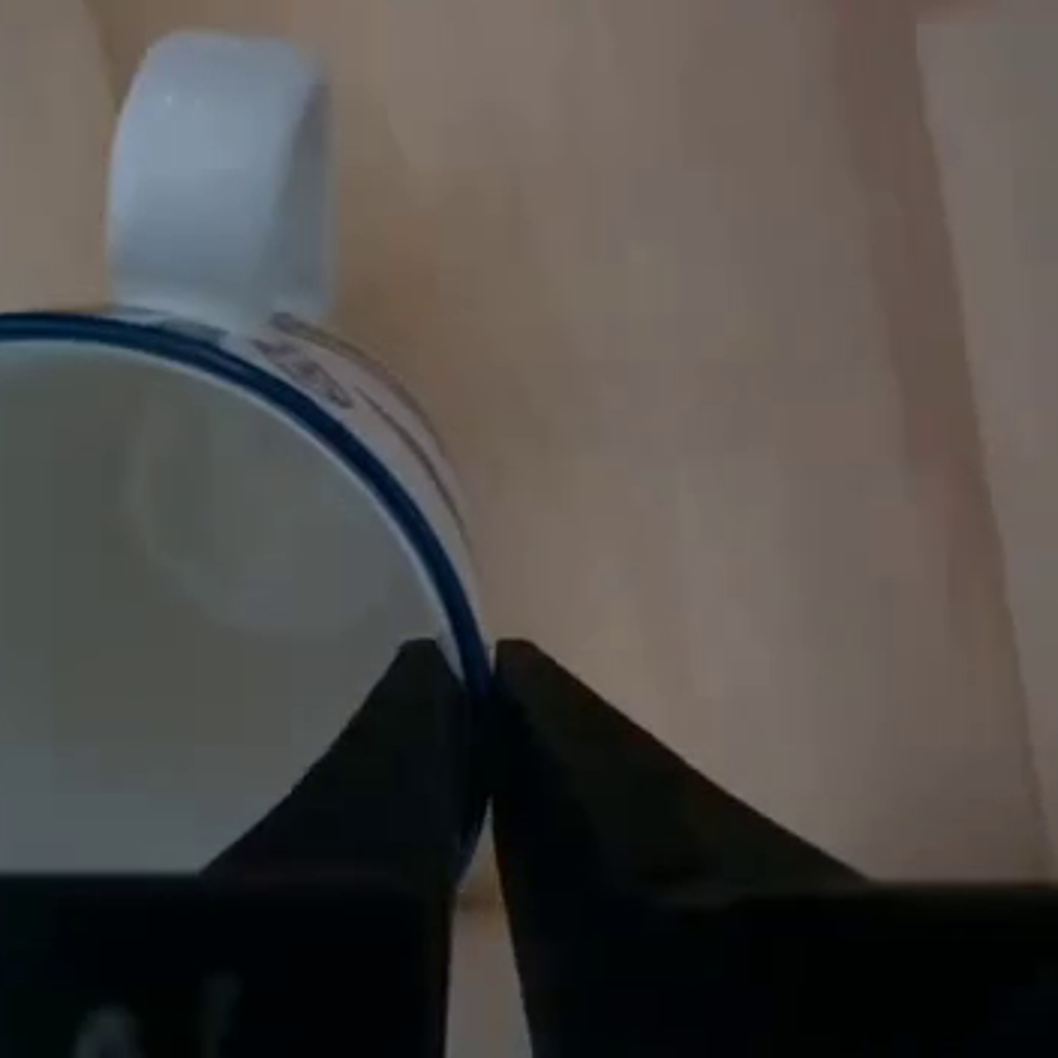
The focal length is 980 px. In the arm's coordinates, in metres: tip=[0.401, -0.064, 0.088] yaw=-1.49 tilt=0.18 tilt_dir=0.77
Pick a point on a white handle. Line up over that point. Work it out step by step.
White handle: at (217, 172)
Going straight down, the gripper lands at: (497, 535)
Error right in the image ~ -0.026 m
Error up in the image ~ 0.054 m
Image right, in the arm's axes = (cos(yaw), sin(yaw)) = (cos(-1.49), sin(-1.49)) = (0.081, -0.997)
Image up, in the arm's axes = (-sin(yaw), cos(yaw)) = (0.997, 0.081)
Move = error right * image right + error up * image up = -0.026 * (0.081, -0.997) + 0.054 * (0.997, 0.081) = (0.052, 0.030) m
New position = tip + move = (0.401, -0.064) + (0.052, 0.030) = (0.453, -0.034) m
Length of the move = sqrt(0.052**2 + 0.030**2) = 0.060 m
Lined up already (within 0.02 m)? 0.060 >= 0.02, so no
